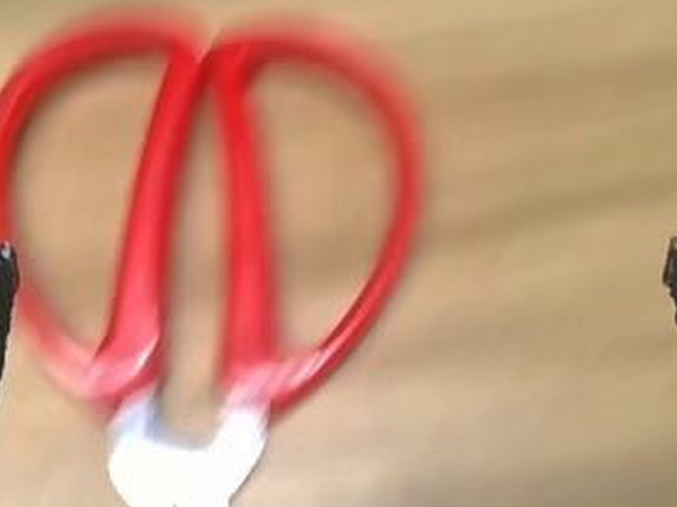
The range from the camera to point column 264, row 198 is 199 millimeters.
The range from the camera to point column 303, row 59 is 212 millimeters.
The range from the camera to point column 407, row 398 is 189 millimeters.
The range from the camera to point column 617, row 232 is 205 millimeters.
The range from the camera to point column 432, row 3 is 224 millimeters.
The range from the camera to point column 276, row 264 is 198 millimeters.
